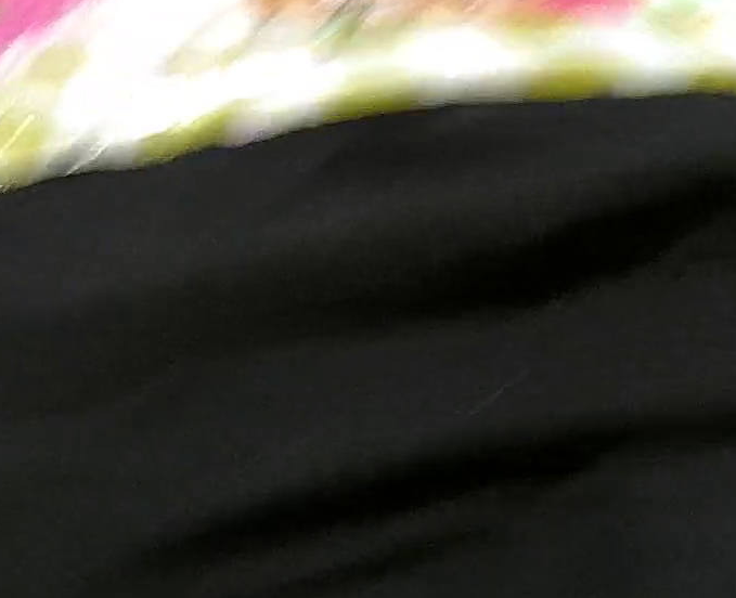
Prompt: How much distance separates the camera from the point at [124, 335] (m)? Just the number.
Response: 0.224

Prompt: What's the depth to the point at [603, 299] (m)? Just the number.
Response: 0.230

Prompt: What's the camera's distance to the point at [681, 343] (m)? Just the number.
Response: 0.206

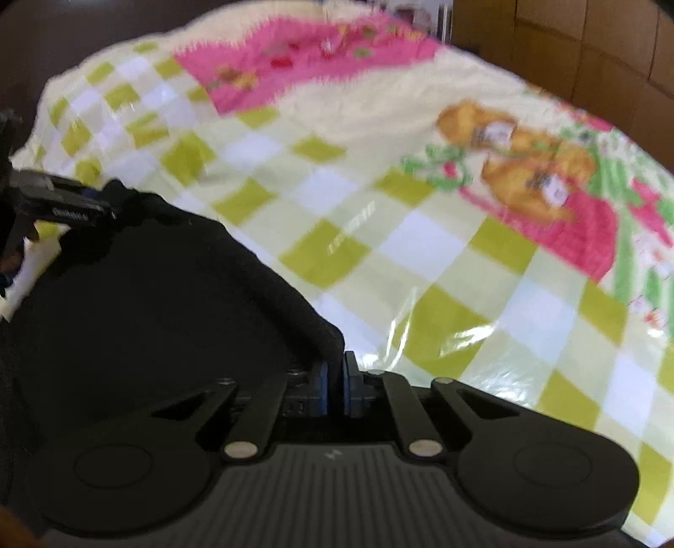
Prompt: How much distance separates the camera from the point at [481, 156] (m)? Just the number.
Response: 0.349

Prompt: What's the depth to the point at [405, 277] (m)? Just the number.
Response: 0.232

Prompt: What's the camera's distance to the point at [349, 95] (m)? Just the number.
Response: 0.462

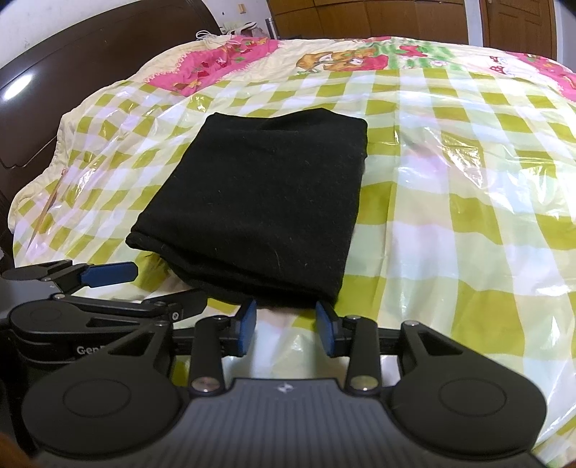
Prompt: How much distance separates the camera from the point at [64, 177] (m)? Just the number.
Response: 0.574

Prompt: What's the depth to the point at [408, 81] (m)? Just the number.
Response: 0.428

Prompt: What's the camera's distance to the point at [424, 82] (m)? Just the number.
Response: 0.411

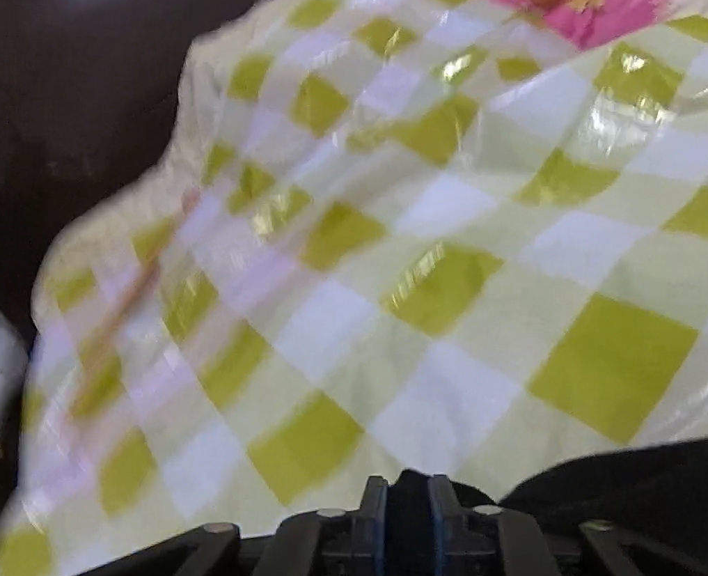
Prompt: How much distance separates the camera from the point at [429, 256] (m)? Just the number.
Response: 0.300

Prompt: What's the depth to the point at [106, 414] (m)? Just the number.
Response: 0.371

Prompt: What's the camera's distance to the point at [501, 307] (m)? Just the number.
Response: 0.242

